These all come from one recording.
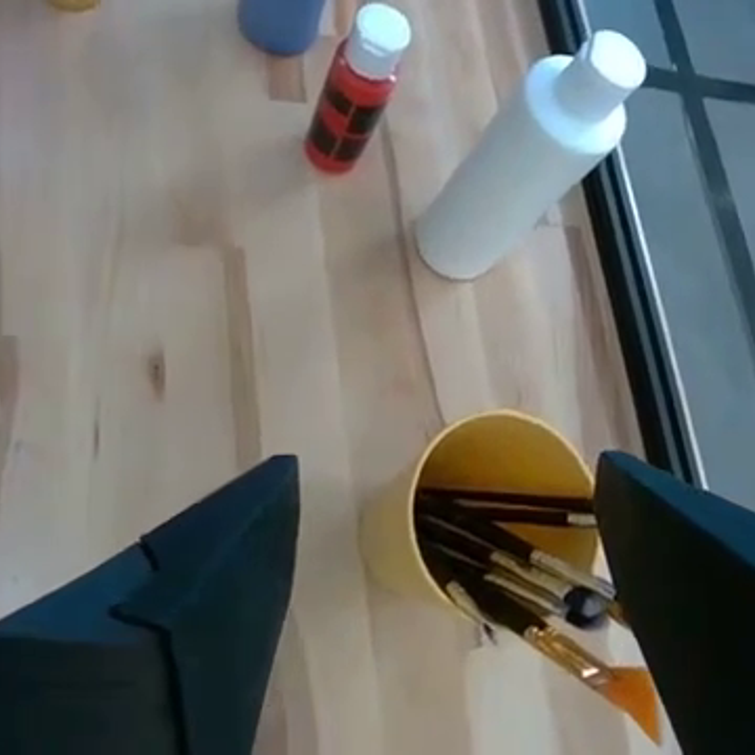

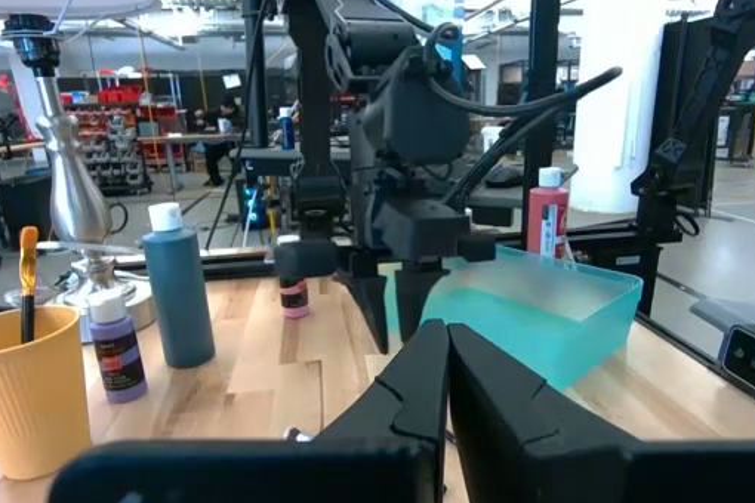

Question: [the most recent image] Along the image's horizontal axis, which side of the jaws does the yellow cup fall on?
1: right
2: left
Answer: 2

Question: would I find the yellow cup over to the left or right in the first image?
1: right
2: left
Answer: 1

